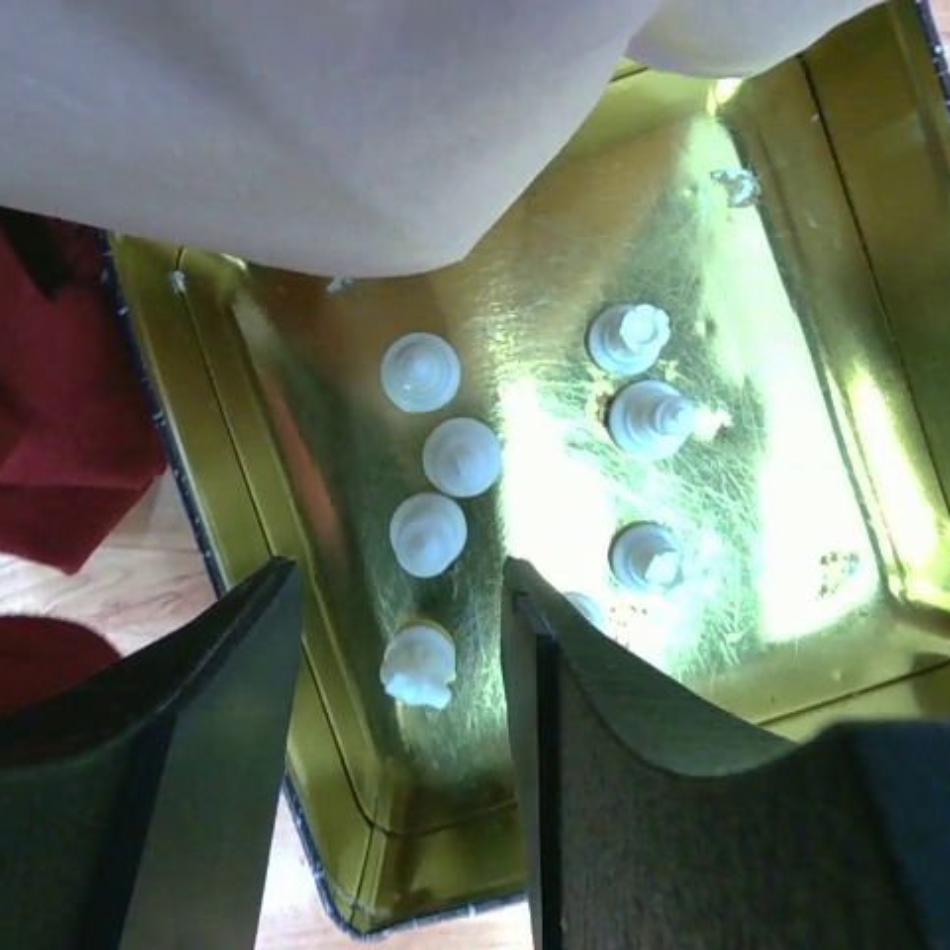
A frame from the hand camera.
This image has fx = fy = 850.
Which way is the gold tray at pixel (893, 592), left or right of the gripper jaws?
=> Should be right.
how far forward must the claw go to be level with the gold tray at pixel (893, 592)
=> 36 mm.
